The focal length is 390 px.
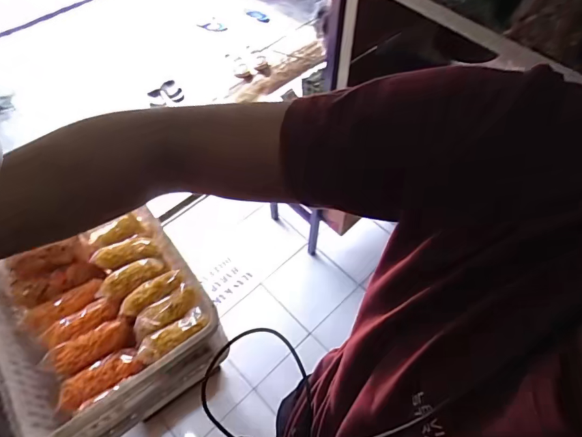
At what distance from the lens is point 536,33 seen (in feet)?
1.95

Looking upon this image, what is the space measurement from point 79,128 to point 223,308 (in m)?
1.38

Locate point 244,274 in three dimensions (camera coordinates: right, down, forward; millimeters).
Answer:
(-198, 240, 1682)

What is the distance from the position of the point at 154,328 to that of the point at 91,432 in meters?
0.24

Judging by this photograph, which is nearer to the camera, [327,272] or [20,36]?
[327,272]

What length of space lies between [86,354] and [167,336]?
0.24m

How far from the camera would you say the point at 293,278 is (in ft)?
5.49

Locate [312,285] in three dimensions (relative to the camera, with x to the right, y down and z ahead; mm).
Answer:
(89, 282, 1657)

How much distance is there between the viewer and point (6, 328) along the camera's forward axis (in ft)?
2.94

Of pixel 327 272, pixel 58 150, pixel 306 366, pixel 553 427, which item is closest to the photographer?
pixel 553 427

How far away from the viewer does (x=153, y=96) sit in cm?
217.3

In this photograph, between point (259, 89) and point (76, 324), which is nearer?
point (76, 324)

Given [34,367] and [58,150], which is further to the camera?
[34,367]

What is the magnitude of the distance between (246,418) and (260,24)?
2.29 meters

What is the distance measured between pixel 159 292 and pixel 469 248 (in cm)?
79.0

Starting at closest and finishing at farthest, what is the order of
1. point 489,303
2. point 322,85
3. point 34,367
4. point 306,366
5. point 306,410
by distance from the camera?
1. point 489,303
2. point 306,410
3. point 34,367
4. point 322,85
5. point 306,366

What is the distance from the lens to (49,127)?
89.32 inches

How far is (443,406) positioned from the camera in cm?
25.8

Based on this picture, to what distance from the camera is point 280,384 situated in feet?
4.73

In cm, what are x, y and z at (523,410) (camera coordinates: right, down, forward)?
(12.2, 10.1, 20.8)

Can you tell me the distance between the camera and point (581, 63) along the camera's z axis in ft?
1.92

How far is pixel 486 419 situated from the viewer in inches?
8.92

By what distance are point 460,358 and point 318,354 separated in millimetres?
1317
